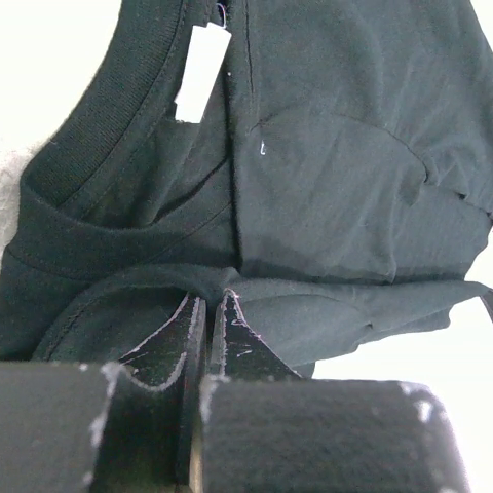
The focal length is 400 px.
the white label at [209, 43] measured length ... 35 millimetres
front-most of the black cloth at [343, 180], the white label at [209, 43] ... The white label
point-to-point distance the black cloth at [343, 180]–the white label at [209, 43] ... 145 millimetres
